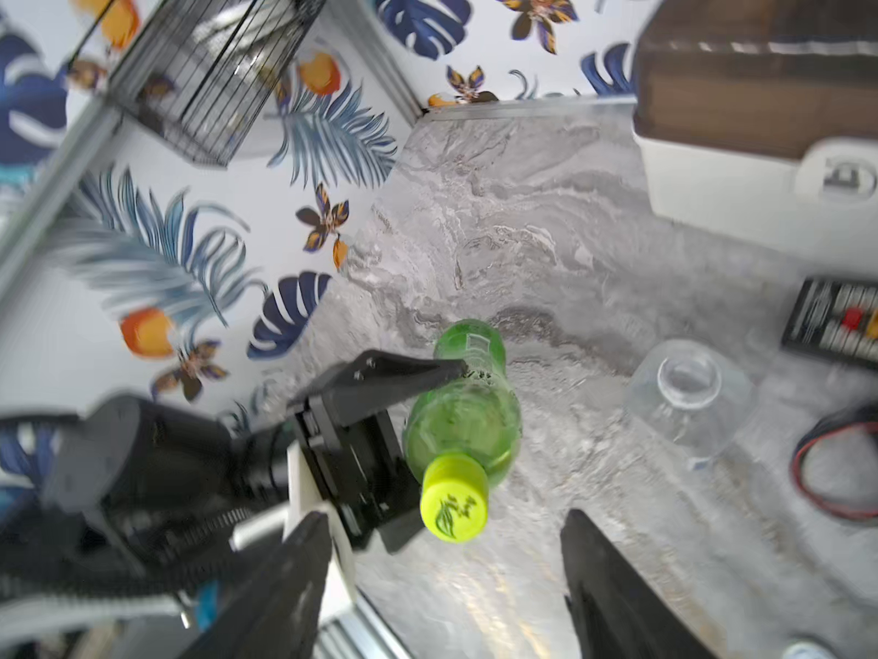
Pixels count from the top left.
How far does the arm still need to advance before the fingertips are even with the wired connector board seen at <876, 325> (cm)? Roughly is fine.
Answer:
Roughly 21 cm.
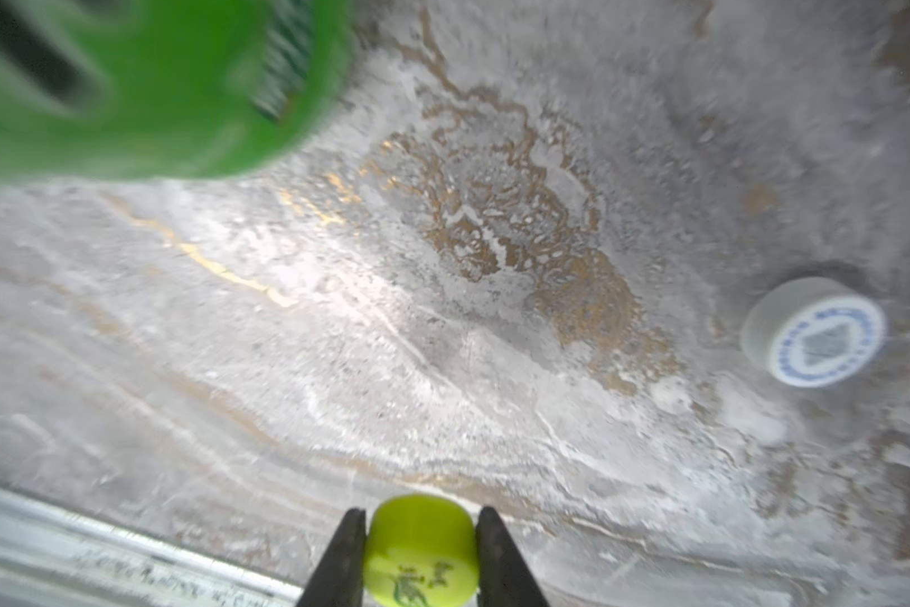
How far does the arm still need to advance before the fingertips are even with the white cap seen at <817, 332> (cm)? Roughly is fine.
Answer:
Roughly 3 cm.
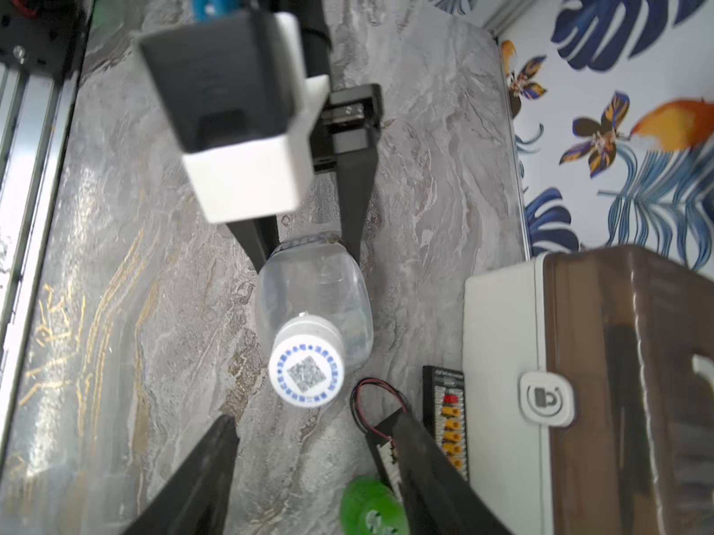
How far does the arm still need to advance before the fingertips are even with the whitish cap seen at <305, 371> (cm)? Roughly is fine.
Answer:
Roughly 2 cm.
